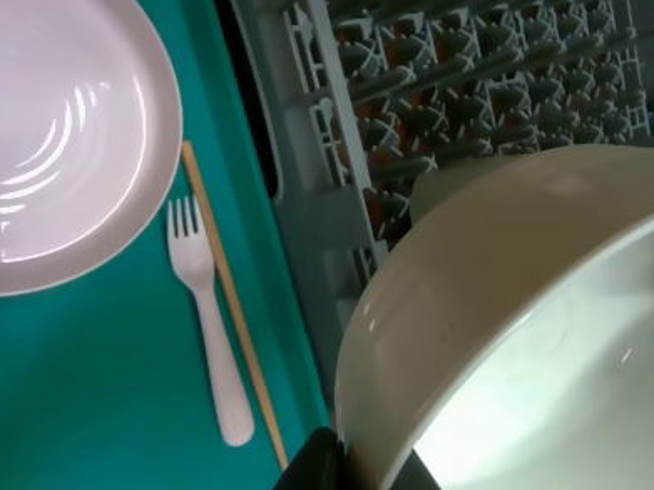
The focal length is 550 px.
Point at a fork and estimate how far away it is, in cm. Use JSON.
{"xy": [188, 236], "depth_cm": 32.6}
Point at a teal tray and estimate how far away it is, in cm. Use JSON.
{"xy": [25, 445], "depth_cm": 28.3}
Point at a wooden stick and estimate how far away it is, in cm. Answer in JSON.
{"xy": [188, 149], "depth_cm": 32.4}
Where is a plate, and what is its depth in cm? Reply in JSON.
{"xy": [2, 127], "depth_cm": 27.2}
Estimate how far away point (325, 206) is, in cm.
31.1
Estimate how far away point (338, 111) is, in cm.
27.5
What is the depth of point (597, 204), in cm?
7.4
